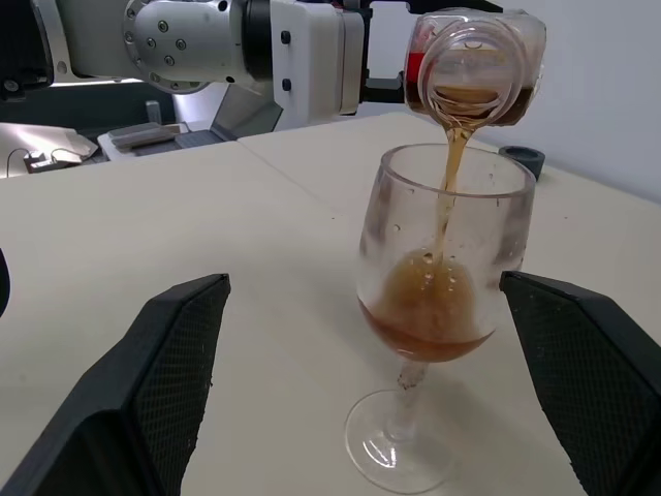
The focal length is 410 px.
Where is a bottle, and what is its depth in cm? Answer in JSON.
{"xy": [473, 61], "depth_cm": 14.6}
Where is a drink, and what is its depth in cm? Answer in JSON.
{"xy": [420, 315], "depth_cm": 17.0}
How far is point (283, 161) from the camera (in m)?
0.612
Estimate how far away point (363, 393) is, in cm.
26.5
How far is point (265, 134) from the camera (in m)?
0.710
